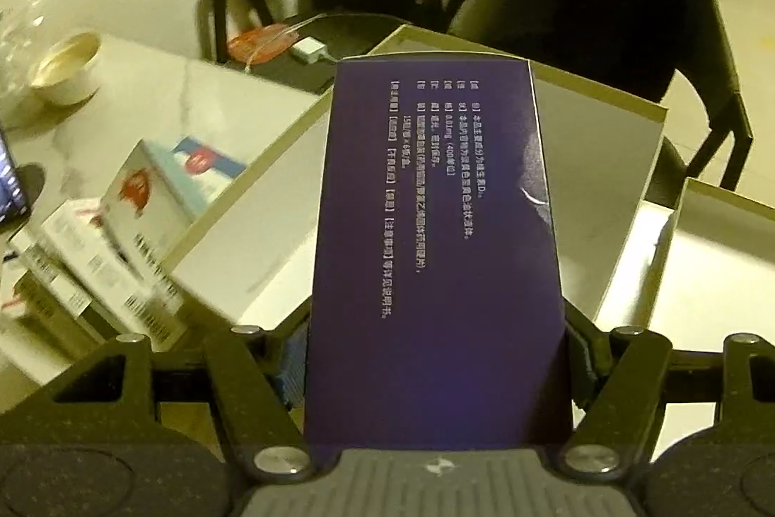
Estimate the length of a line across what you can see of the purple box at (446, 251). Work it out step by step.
Physical size ~ 5.3 cm
Endpoints: (317, 251), (555, 251)
Size in the image = 555 - 317 = 238 px
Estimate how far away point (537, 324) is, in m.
0.107
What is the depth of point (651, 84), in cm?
93.4
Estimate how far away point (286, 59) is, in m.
1.182
